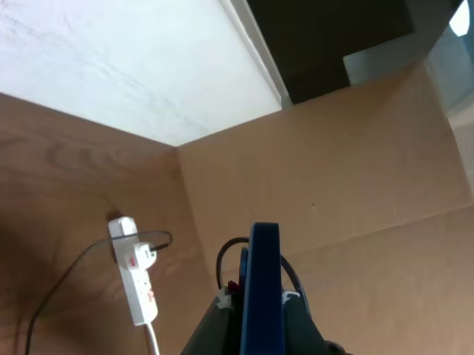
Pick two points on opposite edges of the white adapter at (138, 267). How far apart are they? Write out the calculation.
Real span ~ 20.6 cm
Endpoints: (125, 217), (153, 320)
Span in pixels = sqrt((153 - 125)**2 + (320 - 217)**2) = 107 px
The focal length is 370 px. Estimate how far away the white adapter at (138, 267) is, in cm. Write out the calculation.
Depth = focal length * real span / span in pixels = 370 * 20.6 / 107 = 71.2 cm
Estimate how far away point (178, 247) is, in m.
0.966
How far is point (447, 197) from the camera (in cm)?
94.0
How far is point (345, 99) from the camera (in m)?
1.011
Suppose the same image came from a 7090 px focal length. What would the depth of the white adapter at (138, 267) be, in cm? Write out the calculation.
Depth = focal length * real span / span in pixels = 7090 * 20.6 / 107 = 1365.0 cm
